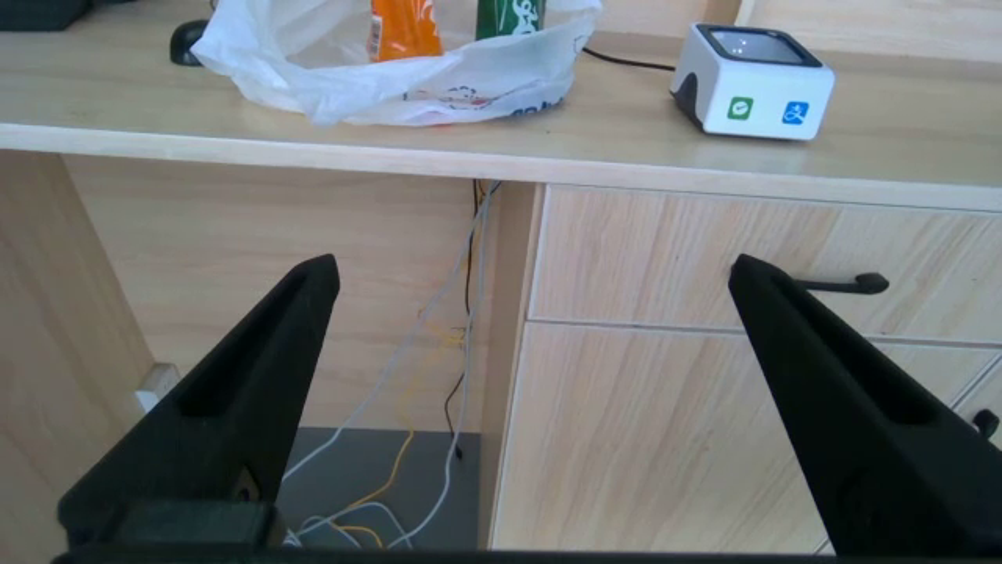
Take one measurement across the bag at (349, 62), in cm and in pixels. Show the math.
Actual size ~ 28.7 cm
Endpoints: (202, 62), (572, 62)
Apparent size = 572 - 202 = 370 px
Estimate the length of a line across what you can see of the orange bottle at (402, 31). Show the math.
Actual size ~ 5.7 cm
Endpoints: (371, 31), (437, 31)
Apparent size = 437 - 371 = 66 px
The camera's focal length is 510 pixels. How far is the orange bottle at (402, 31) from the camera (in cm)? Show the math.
Distance = focal length * actual size / apparent size = 510 * 5.7 / 66 = 44.0 cm
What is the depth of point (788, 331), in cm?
10.8
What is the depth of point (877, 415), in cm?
8.3
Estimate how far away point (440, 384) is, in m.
1.18
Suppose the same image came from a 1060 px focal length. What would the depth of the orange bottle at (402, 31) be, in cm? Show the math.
Distance = focal length * actual size / apparent size = 1060 * 5.7 / 66 = 91.5 cm
